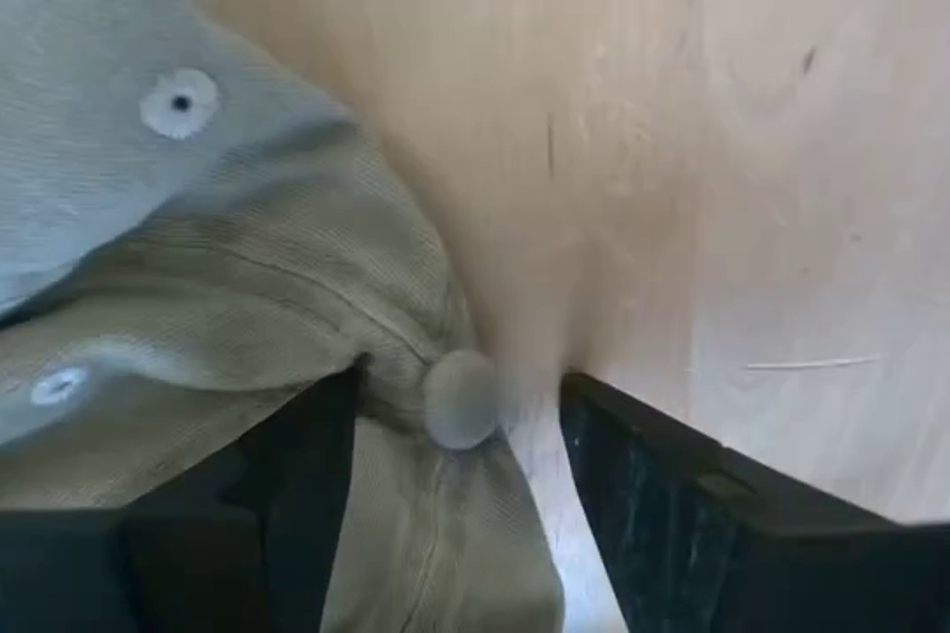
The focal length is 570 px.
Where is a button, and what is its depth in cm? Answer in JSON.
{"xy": [461, 396], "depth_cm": 9.5}
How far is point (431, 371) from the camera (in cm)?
9.3
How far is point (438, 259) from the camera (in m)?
0.089
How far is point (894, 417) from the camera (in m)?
0.096
